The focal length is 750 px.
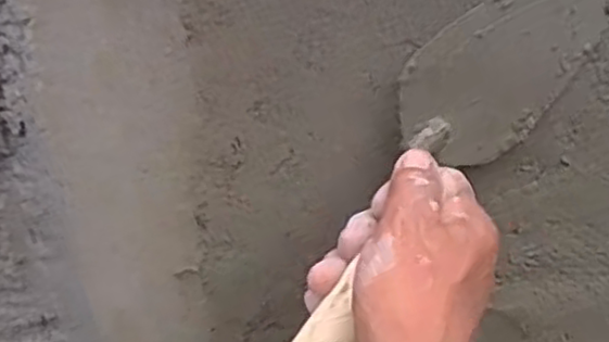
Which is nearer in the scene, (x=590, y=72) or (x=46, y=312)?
(x=590, y=72)

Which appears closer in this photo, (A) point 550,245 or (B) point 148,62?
(B) point 148,62

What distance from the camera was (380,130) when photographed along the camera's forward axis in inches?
16.82

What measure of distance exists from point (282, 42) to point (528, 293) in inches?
9.35

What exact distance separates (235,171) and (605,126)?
218 millimetres

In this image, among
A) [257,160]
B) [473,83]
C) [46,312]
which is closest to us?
[473,83]

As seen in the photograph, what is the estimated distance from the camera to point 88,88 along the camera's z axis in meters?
0.418

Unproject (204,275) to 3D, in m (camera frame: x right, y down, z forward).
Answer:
(-0.062, 0.066, 0.480)

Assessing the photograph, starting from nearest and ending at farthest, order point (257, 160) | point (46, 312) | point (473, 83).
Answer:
point (473, 83), point (257, 160), point (46, 312)

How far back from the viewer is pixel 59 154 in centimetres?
44.4

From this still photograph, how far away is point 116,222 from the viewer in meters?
0.461

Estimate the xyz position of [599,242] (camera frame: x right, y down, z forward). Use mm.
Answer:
(192, 47, 469)

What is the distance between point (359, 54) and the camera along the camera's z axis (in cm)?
40.2

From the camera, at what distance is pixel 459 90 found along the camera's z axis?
15.36 inches

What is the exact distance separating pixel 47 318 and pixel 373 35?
292mm

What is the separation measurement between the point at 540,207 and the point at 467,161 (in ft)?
0.244

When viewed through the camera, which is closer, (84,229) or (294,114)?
(294,114)

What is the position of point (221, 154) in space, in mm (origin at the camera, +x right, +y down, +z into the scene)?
(-47, -9, 437)

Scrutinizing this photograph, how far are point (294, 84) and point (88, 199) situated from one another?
14.3 cm

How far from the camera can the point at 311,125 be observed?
1.395ft

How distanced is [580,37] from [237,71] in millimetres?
185

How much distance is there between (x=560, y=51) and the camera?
39.0 cm

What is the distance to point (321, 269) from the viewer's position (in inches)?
15.10
